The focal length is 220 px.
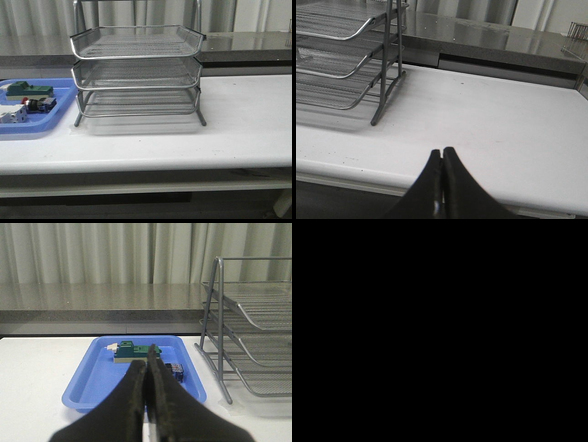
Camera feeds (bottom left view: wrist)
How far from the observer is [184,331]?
0.773 metres

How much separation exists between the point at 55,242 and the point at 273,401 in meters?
1.254

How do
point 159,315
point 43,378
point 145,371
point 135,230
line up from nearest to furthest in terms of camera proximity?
1. point 145,371
2. point 43,378
3. point 159,315
4. point 135,230

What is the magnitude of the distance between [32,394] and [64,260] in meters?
0.965

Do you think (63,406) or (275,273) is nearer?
(63,406)

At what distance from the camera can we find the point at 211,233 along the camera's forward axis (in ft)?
3.922

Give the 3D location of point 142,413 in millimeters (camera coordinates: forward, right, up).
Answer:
(82, -1, -33)

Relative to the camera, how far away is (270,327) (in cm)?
37.0

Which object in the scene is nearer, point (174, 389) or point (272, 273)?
point (174, 389)

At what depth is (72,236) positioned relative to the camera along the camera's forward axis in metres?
1.209

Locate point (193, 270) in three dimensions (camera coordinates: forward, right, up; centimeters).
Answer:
(126.8, 26.8, 29.5)

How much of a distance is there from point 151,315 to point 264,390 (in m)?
0.407

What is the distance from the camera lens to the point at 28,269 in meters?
1.275

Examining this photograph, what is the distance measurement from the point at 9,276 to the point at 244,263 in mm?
1344

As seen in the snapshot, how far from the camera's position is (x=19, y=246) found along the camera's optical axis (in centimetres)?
121.8

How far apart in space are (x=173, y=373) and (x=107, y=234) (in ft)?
3.238

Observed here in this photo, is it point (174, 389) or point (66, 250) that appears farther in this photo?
point (66, 250)

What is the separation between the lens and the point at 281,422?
1.268 ft

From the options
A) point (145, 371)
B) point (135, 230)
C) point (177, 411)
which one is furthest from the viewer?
point (135, 230)

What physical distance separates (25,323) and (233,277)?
42.55 inches

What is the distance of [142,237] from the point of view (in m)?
1.206

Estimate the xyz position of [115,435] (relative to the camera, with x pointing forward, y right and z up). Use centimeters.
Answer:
(6.0, -0.8, -3.0)

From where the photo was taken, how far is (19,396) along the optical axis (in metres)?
0.458
